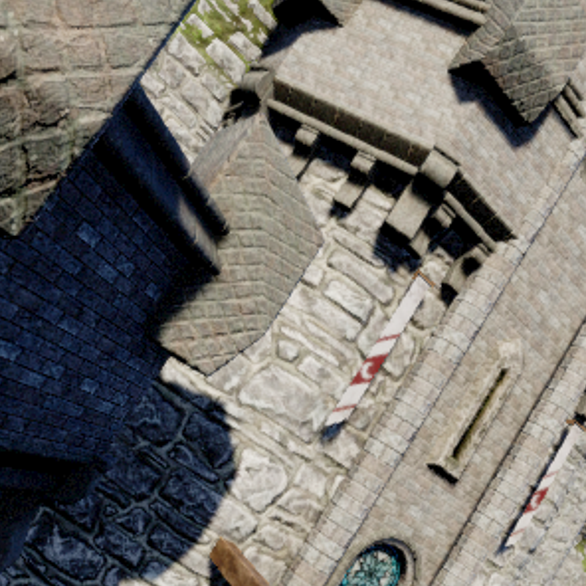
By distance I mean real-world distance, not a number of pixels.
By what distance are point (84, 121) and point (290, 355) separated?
6832 millimetres

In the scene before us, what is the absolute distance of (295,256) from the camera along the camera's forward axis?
6.34 metres

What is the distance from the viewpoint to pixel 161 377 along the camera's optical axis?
9.95m

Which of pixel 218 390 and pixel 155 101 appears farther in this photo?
pixel 155 101

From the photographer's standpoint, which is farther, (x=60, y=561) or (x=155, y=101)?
(x=155, y=101)

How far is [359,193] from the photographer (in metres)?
10.3

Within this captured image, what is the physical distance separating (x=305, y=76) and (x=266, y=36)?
2320 millimetres

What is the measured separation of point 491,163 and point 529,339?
3.40 m

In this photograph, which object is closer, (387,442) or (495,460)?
(387,442)

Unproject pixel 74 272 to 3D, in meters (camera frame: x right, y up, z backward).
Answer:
(-1.53, 0.11, -4.64)

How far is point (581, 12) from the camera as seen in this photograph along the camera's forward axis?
1009cm

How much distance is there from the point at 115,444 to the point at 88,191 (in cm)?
625

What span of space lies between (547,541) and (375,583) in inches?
359

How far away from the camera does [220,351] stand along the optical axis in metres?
6.05

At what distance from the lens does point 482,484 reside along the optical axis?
37.1 feet

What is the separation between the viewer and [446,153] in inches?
382

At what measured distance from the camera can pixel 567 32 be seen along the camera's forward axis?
10.00 metres

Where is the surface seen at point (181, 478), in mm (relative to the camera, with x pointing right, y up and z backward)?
(-1662, -2816, -9299)

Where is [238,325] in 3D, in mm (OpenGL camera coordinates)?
(-507, -351, -6116)

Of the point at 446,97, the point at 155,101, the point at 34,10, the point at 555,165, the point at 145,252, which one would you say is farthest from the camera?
the point at 155,101

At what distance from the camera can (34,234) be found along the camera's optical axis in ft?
13.7

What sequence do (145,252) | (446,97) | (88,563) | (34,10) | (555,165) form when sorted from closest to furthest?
(34,10) < (145,252) < (88,563) < (446,97) < (555,165)

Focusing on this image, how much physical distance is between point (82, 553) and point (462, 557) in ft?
21.2
